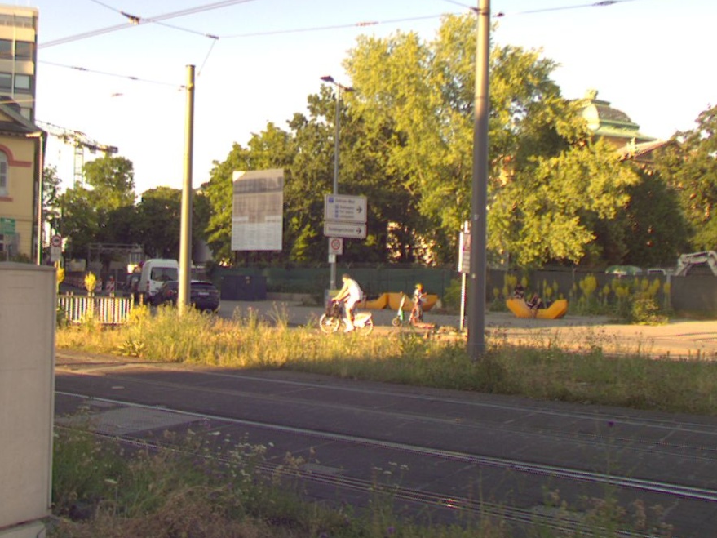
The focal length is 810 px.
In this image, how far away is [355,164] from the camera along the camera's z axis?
65.1 meters

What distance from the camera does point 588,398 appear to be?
10748mm

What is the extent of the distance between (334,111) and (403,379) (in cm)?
5682

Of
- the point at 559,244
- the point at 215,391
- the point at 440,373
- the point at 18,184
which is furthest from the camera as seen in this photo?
the point at 559,244

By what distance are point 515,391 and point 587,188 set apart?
164ft

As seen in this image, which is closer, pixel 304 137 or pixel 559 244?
pixel 559 244

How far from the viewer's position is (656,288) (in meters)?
44.5

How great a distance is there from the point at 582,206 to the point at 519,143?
8.25 m

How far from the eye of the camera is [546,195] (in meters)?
62.1

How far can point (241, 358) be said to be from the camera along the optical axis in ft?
46.1

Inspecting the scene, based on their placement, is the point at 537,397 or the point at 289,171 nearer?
the point at 537,397

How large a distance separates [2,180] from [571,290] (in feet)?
104

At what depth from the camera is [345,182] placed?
6636cm

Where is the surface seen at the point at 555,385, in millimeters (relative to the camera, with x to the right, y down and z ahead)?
(2500, 1464, 11069)

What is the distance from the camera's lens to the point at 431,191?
62482mm

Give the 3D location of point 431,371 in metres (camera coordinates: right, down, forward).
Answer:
(1.05, 1.47, 12.41)

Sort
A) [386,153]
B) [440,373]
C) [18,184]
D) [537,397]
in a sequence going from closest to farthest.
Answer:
[537,397] → [440,373] → [18,184] → [386,153]

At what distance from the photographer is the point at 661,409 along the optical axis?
1044 centimetres

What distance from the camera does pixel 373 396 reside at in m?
10.6

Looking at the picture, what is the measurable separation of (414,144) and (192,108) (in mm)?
42926

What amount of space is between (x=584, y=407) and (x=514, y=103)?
197 feet

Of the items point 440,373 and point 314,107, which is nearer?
point 440,373

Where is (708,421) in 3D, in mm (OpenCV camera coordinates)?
(3784, 1619, 9647)
